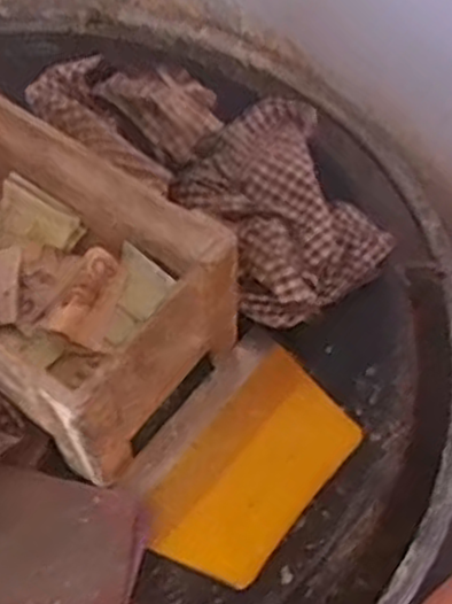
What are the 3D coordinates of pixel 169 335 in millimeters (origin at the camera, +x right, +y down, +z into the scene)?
(-37, 24, 557)

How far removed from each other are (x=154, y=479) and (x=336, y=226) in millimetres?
265

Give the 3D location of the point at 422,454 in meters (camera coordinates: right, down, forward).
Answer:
(0.300, 0.232, 1.255)

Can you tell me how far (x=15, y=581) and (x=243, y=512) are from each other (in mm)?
163

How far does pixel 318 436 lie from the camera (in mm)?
609

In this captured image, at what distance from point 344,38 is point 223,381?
374 mm

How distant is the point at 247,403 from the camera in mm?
635

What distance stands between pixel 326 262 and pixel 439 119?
0.802 ft

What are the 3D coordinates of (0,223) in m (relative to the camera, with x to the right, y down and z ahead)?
(-0.171, -0.056, 0.670)

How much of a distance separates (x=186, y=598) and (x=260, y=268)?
244 mm

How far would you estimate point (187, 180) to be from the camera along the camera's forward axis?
70.5cm

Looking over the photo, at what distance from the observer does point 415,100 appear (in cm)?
83.8

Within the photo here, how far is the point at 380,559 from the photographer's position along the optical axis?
1312mm

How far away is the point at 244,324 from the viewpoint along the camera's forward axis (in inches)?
26.40

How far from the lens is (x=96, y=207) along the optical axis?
0.64 metres

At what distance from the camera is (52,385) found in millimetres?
501

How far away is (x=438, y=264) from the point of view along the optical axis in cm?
77.3
